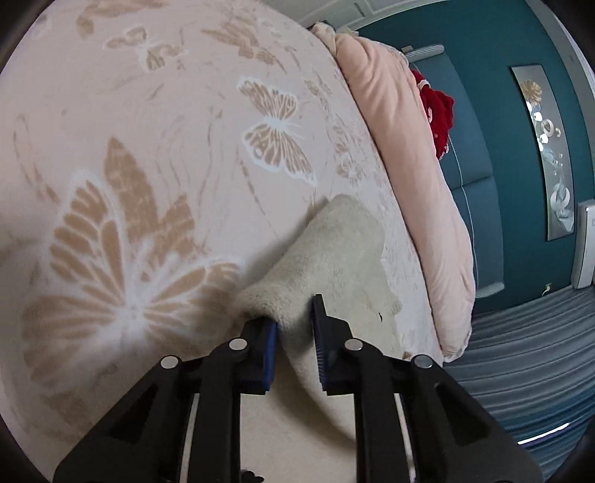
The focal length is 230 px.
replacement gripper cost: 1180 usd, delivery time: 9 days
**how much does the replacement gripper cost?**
1180 usd

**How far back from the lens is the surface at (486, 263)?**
Close to 54.5 inches.

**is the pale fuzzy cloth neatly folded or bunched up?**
bunched up

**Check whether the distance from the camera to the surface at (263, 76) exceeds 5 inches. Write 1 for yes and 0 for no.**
1

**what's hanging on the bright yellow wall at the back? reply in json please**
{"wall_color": "dark teal, not yellow", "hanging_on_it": "a tall narrow decorative panel"}

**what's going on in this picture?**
a black two-fingered gripper is holding a soft cream-coloured cloth over a bed with a butterfly-print cover, in a room with a teal wall.

